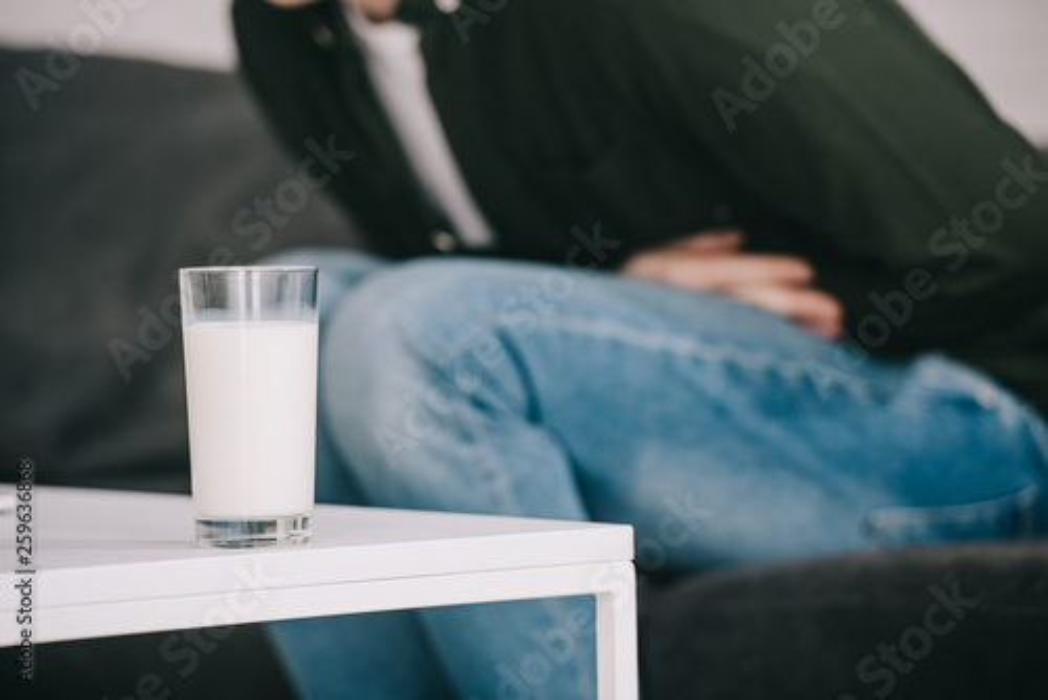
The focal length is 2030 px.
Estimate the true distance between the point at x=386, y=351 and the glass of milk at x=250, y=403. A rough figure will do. Around 0.33 metres
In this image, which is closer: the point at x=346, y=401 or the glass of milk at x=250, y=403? The glass of milk at x=250, y=403
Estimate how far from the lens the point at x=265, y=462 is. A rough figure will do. Around 1.01 metres
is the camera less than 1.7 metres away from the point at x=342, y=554 Yes
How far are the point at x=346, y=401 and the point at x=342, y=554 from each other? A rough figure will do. Around 0.37 metres
